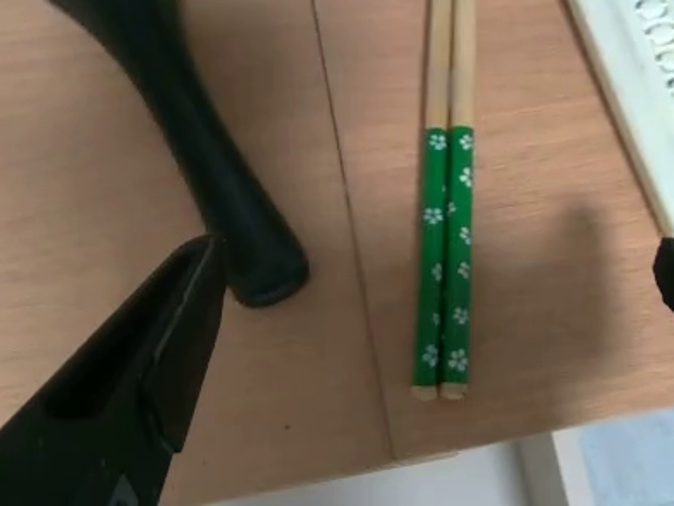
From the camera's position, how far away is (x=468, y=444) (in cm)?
14.2

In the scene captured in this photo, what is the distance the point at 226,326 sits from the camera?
0.517 feet

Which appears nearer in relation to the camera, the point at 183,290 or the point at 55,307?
the point at 183,290

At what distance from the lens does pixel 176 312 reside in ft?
0.323

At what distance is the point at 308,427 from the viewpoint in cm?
14.8

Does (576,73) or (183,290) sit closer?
(183,290)

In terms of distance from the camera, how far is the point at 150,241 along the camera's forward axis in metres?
0.168

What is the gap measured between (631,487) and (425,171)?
0.817 meters

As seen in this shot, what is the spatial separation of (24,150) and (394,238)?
114 millimetres

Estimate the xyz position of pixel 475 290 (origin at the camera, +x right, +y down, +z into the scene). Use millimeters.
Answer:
(39, 10, 153)

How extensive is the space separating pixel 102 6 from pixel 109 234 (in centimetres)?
7.2

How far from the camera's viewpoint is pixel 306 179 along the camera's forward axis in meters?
0.168

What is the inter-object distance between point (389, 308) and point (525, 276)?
0.128ft

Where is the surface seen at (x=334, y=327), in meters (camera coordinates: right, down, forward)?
(0.000, 0.021, 0.155)

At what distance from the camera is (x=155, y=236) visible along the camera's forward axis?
16.8 centimetres

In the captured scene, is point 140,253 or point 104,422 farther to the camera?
point 140,253

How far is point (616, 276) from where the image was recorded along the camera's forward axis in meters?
0.149
